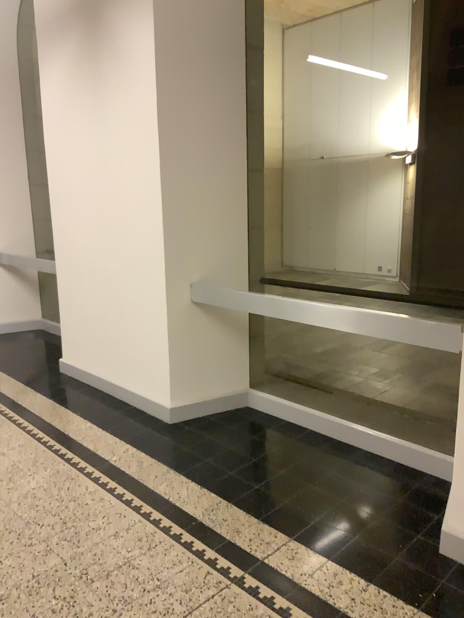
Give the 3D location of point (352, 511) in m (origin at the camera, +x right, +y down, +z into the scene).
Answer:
(0.59, 1.01, 2.50)

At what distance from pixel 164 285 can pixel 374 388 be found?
1.89 metres

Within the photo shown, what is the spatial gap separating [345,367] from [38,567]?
10.2 feet

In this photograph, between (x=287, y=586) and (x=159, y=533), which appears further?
(x=159, y=533)

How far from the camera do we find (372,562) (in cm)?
215

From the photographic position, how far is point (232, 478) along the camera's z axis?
2.81 m

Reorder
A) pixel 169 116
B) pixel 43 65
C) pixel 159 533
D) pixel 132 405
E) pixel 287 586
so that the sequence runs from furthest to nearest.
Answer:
pixel 43 65 → pixel 132 405 → pixel 169 116 → pixel 159 533 → pixel 287 586

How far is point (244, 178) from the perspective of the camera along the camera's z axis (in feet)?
11.6

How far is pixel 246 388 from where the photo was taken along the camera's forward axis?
3.87 metres

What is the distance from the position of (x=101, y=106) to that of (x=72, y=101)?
1.32 ft

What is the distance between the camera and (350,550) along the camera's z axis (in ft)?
7.30

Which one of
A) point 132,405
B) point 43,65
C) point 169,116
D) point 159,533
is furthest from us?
point 43,65

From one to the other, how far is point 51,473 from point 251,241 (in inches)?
76.2

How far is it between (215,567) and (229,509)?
0.40 metres

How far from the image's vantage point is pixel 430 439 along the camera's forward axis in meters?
2.99

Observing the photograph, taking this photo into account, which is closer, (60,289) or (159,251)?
(159,251)

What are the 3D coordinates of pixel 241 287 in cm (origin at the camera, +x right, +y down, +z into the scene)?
(7, -10, 362)

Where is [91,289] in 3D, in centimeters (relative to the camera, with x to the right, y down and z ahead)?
(-112, -10, 414)

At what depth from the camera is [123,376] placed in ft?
13.0

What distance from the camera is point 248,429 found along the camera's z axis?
3408 millimetres

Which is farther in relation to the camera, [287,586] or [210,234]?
[210,234]

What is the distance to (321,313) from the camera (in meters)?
2.72

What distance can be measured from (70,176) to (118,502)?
262 centimetres
